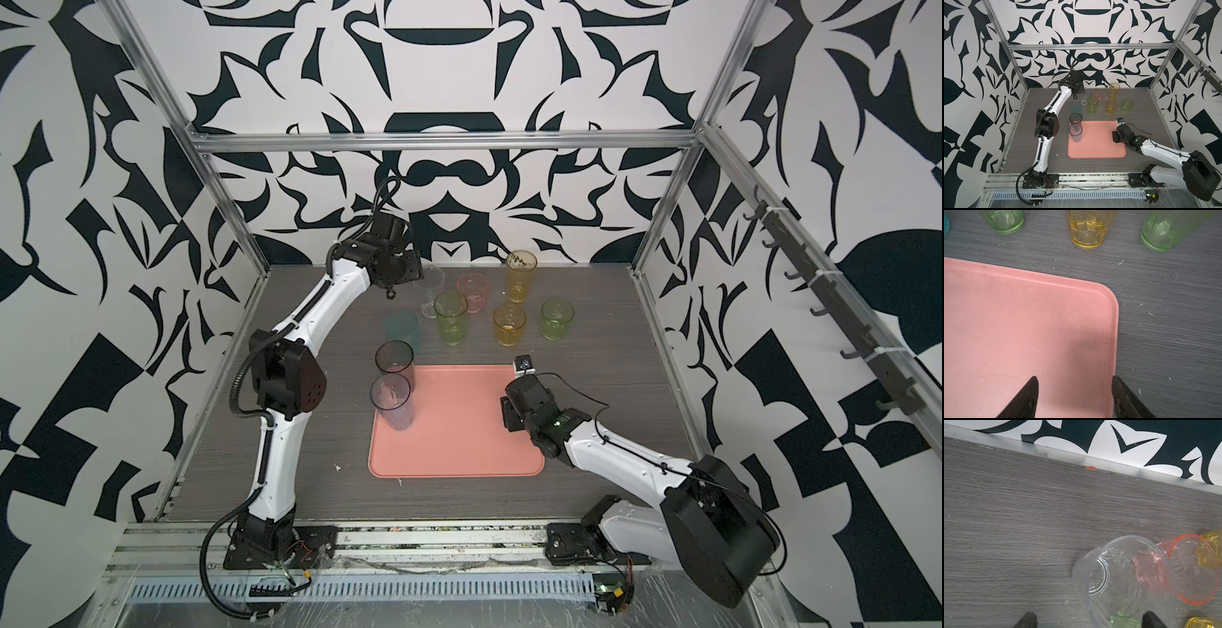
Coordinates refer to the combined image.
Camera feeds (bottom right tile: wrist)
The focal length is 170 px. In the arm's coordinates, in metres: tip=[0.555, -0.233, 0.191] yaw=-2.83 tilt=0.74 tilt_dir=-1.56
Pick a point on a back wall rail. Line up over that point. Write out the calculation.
Back wall rail: pixel (1076, 456)
Where the gripper would land: (1056, 590)
Error right in the image: about 0.027 m
Error up in the image: about 0.224 m
Image right, in the arm's axes = (cos(yaw), sin(yaw)) = (cos(-2.83), sin(-2.83)) = (-0.952, -0.307)
Image up, in the arm's axes = (-sin(yaw), cos(yaw)) = (0.307, -0.952)
Move = error right * image right + error up * image up = 0.027 * (-0.952, -0.307) + 0.224 * (0.307, -0.952) = (0.043, -0.222) m
Target = tip + move = (0.555, -0.233) + (0.043, -0.222) = (0.598, -0.455) m
Distance to move = sqrt(0.043^2 + (-0.222)^2) = 0.226 m
Lined up already (within 0.02 m)? 0.226 >= 0.02, so no
